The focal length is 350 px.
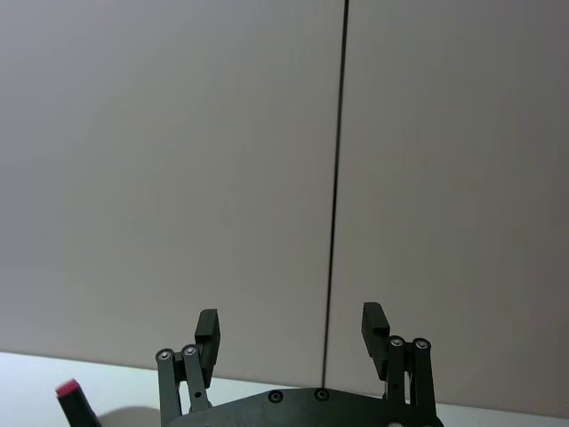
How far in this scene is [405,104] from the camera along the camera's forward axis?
13.55 inches

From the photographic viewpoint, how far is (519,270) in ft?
1.207

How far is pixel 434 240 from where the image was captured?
0.375 meters

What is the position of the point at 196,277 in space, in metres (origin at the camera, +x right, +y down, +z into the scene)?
(-0.105, 0.079, 0.431)

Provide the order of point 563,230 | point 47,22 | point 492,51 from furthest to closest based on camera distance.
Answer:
point 47,22 → point 563,230 → point 492,51

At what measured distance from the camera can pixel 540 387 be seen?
1.309 ft

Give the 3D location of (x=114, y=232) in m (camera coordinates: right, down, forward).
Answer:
(-0.207, 0.023, 0.430)

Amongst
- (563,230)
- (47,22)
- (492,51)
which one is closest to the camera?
(492,51)

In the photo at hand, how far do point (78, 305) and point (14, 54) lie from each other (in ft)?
1.024

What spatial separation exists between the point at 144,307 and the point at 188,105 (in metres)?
0.263

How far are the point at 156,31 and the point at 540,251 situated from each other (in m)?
0.460

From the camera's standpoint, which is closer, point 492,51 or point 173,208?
point 492,51

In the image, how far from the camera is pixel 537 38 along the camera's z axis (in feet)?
1.021

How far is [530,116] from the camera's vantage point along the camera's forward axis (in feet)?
1.077

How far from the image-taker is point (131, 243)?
0.431 meters

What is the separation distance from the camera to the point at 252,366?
0.454 metres

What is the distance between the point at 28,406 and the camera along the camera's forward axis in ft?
1.363

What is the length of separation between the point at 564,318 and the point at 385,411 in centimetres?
39.1

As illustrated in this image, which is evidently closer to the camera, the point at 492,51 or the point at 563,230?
the point at 492,51

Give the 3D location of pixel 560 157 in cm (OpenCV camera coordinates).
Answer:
(26.7, -5.5, 33.3)

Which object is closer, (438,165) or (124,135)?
(438,165)

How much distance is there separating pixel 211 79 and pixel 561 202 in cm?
37.5

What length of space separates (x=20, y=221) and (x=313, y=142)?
38.4 cm
